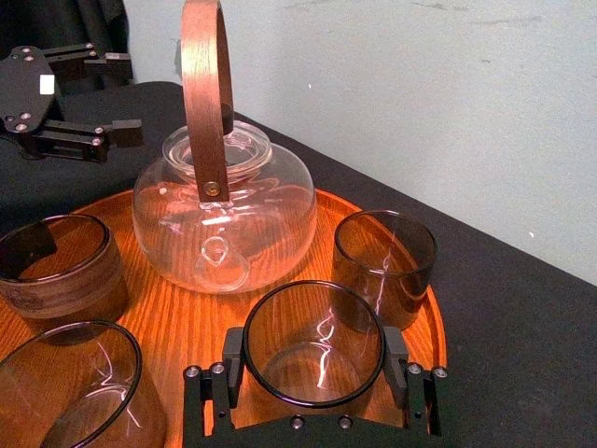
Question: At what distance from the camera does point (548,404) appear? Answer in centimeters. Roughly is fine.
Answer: 21 centimeters

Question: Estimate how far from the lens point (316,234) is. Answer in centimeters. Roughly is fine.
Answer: 33 centimeters

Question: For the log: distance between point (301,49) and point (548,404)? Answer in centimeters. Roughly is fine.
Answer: 42 centimeters

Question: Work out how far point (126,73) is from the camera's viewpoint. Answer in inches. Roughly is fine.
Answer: 12 inches

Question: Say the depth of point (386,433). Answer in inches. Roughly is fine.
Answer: 5 inches

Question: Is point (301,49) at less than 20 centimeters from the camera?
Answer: no

